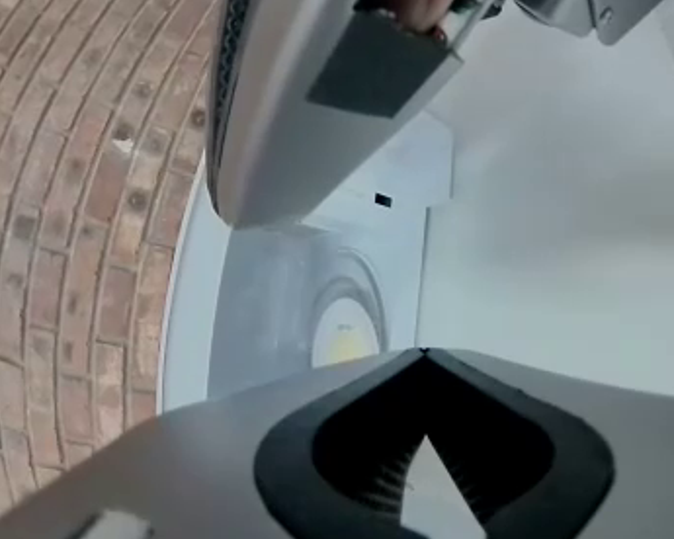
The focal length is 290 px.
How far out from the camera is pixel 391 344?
1.005 feet

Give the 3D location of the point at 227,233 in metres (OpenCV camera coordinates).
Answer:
(-0.083, -0.025, 0.229)

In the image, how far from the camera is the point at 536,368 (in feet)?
0.690

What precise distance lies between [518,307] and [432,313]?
101mm

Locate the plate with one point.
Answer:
(338, 319)

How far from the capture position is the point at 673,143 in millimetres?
114

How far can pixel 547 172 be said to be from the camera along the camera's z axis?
0.211 meters

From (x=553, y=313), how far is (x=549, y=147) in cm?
15.7

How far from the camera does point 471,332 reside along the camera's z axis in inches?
10.64

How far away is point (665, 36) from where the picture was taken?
0.327 ft

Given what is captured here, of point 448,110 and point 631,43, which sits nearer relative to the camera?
point 631,43

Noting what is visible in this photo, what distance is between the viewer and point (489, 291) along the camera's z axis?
0.257m

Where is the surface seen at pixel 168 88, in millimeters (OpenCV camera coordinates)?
(-320, -297, 465)

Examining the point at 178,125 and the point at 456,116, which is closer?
the point at 456,116

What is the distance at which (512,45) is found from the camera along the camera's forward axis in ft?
0.813

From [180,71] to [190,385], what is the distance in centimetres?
53.1

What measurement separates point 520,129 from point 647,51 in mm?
152
